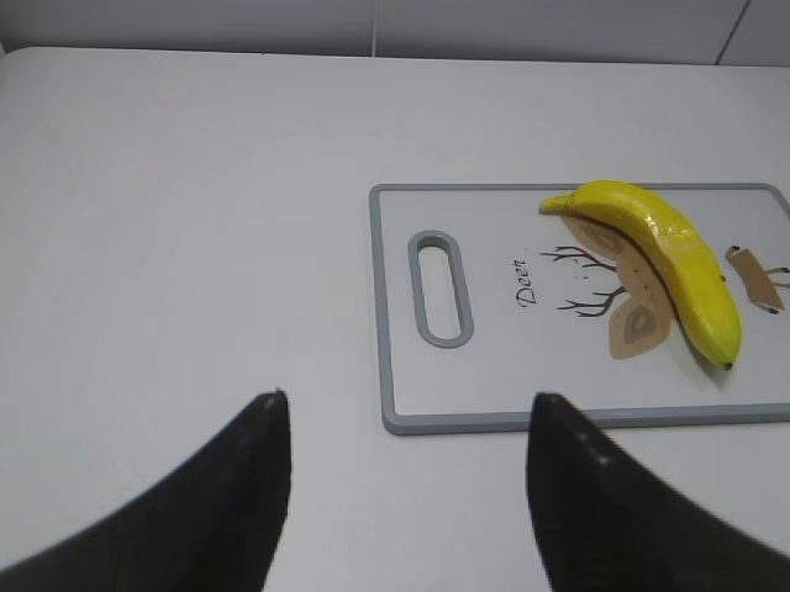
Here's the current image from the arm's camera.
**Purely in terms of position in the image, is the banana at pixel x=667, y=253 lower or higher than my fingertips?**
Higher.

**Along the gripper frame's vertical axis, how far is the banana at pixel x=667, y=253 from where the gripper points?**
66 mm down.

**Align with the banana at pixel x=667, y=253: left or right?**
Right.

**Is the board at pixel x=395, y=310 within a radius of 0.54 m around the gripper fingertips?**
Yes.

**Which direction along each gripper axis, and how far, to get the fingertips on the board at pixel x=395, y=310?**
5 mm left / 100 mm down / 294 mm forward.

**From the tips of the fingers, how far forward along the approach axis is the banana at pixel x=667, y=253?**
Approx. 322 mm.

